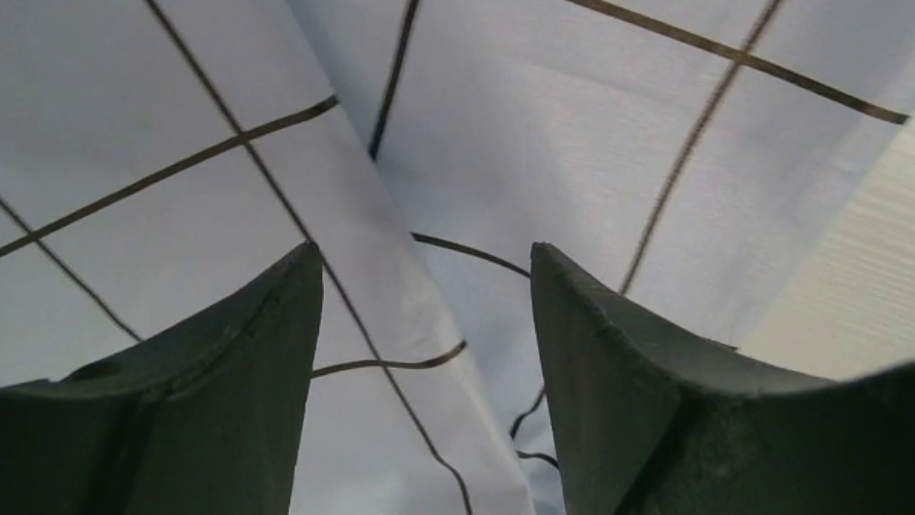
Question: Point to the cloth, then give the depth in centimetres. (Use "NOT_FOUND" if it's out of view.)
Answer: column 581, row 122, 15.8 cm

